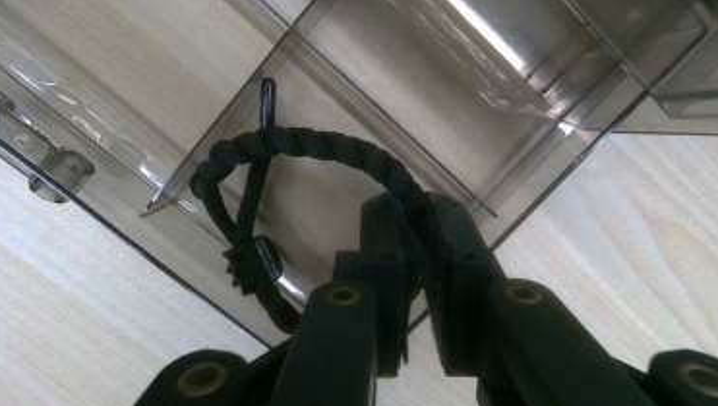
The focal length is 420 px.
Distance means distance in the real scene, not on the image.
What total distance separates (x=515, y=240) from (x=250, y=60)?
10.2cm

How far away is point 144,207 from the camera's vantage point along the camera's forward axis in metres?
0.13

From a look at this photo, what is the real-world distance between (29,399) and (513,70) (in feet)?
0.64

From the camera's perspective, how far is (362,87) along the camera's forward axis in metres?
0.13

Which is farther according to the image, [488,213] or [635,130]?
[488,213]

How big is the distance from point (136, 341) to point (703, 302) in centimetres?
20.1

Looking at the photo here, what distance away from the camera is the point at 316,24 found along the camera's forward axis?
4.83 inches

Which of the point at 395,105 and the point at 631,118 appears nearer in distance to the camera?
the point at 631,118

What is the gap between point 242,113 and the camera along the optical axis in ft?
0.42

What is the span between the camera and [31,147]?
10.8 cm

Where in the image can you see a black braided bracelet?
(304, 145)

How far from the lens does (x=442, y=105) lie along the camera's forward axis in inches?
5.09

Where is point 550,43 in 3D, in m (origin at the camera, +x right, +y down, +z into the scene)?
(0.059, -0.049, 0.126)

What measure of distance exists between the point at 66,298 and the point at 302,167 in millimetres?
89

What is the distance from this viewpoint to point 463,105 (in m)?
0.13

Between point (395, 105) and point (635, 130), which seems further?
point (395, 105)

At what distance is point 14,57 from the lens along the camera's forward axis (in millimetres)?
122

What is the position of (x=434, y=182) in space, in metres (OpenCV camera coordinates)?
(0.024, -0.007, 0.135)
